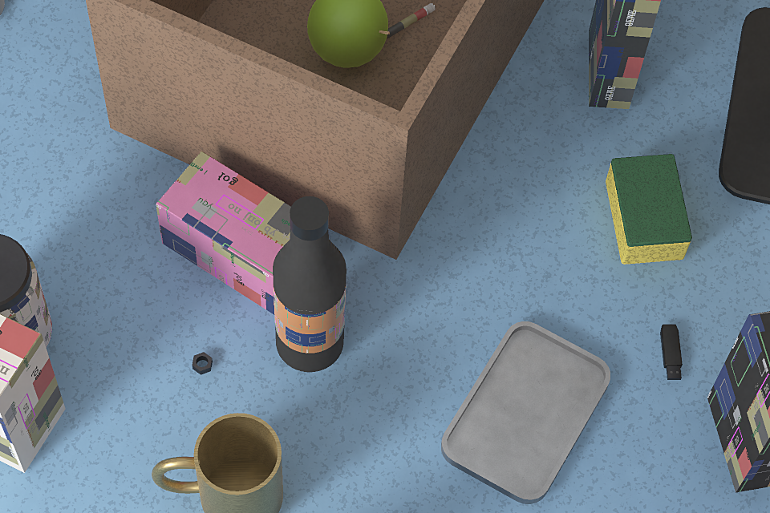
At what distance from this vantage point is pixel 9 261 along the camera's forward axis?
1431 mm

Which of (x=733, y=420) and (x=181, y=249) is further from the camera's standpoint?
(x=181, y=249)

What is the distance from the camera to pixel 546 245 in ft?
5.23

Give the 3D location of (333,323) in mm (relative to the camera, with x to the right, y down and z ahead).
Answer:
(-43, 56, 1458)

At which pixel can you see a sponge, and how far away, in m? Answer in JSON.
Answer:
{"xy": [648, 208], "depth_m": 1.571}

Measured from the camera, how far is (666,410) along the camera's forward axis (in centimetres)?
152.3

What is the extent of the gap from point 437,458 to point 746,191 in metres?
0.39

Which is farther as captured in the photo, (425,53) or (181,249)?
(425,53)

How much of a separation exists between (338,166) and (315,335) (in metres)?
0.15

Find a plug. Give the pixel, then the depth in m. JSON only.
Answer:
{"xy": [671, 351], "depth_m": 1.541}

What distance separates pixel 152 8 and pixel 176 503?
1.356 ft

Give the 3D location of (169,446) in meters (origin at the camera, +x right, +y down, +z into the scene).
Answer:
(-0.184, 0.162, 1.491)

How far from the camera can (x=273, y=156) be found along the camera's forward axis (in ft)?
5.02

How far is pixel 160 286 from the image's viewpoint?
1.56 meters

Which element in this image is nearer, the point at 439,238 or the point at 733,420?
the point at 733,420

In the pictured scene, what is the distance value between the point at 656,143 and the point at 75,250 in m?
0.55

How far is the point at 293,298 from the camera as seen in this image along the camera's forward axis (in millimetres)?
1407

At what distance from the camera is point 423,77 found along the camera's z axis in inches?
55.63

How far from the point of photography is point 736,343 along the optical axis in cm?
142.4
